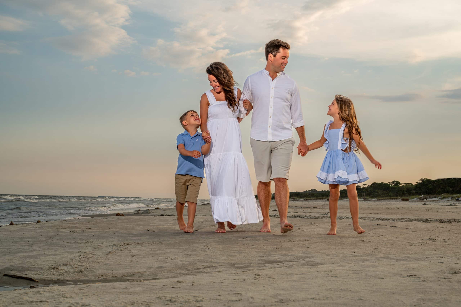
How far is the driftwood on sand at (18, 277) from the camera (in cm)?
287.5
